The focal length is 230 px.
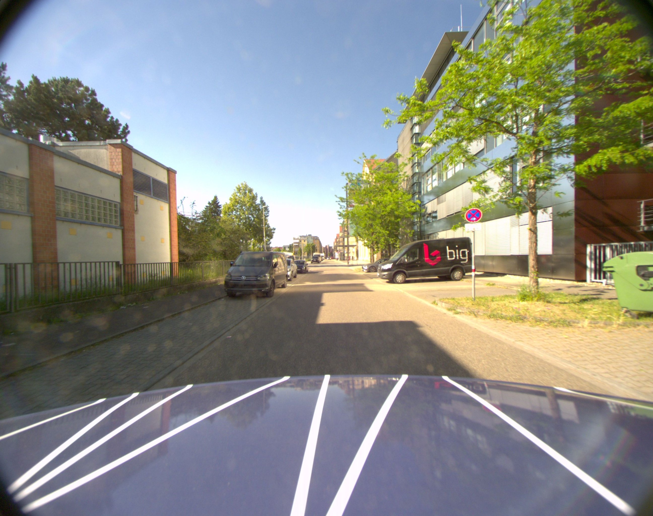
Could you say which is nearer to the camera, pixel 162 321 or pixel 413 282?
pixel 162 321

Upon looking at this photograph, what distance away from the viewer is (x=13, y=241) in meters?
6.05

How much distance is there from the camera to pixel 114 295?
7466 mm

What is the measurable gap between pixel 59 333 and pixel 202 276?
715 cm

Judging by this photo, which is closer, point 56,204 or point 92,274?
point 56,204

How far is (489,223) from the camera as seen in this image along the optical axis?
1474cm

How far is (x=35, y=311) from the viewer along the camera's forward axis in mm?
5407

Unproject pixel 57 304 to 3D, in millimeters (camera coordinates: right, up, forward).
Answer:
(-6866, -1118, 5831)

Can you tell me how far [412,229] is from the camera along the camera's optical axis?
26.5m

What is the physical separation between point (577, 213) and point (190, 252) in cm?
2095

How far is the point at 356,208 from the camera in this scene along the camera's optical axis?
80.6ft

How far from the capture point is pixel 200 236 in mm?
16621

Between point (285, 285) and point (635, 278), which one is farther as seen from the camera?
point (285, 285)

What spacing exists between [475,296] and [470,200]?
10941 millimetres

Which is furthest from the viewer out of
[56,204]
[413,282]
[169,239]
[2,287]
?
[413,282]

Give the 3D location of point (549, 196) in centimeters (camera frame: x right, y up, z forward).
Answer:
(538, 156, 556)

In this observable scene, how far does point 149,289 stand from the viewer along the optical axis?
883cm

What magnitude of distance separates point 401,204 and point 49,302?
23808 mm

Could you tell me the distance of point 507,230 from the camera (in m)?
13.3

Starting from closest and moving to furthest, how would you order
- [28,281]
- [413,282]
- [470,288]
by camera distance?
[28,281] < [470,288] < [413,282]

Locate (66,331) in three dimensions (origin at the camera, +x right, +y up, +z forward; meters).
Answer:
(-6.10, -1.66, 5.35)

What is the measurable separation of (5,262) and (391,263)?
14.0 m

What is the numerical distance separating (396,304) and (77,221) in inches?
442
